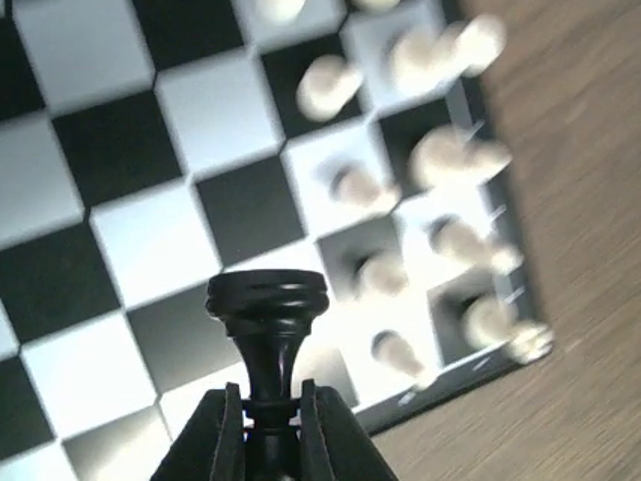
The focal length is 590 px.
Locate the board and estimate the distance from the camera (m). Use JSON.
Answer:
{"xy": [9, 143], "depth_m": 0.161}

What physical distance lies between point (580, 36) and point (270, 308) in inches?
8.08

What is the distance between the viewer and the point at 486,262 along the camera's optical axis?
0.682 feet

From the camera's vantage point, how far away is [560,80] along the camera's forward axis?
0.24 meters

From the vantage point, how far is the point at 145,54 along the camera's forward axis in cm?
16.9

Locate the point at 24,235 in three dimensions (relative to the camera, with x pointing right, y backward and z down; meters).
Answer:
(-0.087, -0.166, -0.001)

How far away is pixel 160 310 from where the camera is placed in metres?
0.18

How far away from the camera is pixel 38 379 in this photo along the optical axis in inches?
6.85

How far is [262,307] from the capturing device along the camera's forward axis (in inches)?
3.52

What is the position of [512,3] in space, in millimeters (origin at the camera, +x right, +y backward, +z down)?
(73, -225, -90)

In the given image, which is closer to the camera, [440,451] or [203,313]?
[203,313]

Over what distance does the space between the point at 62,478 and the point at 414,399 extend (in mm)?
122

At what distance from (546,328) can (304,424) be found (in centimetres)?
20.0

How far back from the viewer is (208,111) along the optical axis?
0.584 ft

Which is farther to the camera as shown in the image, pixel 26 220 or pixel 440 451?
pixel 440 451

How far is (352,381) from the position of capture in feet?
0.69

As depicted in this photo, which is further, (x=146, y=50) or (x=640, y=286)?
(x=640, y=286)

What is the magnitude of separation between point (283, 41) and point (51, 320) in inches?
4.40
